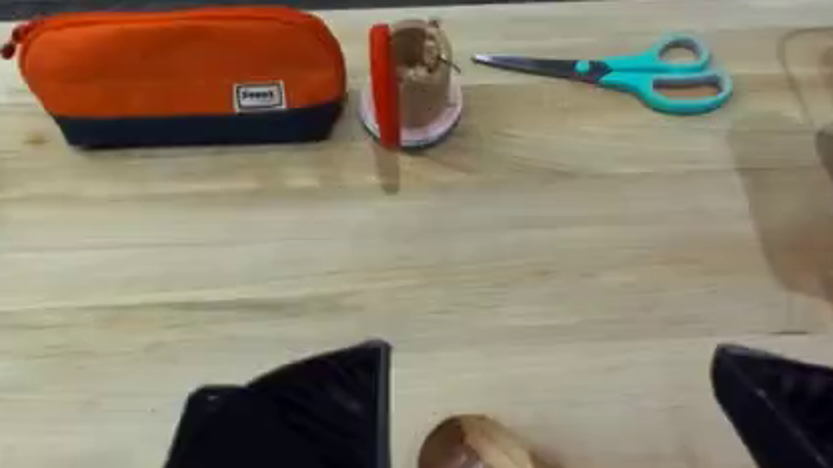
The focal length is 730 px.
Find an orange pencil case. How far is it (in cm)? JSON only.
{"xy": [181, 73], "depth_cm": 51.7}
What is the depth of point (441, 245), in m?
0.542
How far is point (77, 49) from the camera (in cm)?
50.5
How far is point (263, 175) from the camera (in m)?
0.565
